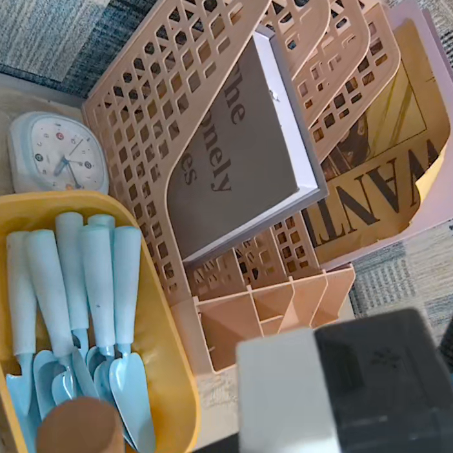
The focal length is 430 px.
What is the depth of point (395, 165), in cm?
49.5
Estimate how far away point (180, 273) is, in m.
0.412
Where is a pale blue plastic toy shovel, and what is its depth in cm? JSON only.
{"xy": [129, 381], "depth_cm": 39.3}
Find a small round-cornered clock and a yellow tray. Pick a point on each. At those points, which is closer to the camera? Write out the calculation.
Small round-cornered clock: at (56, 150), depth ≈ 41.9 cm
Yellow tray: at (8, 214), depth ≈ 35.2 cm
Comparison: 35.2 < 41.9
Closer to the camera: yellow tray
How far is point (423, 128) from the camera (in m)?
0.477
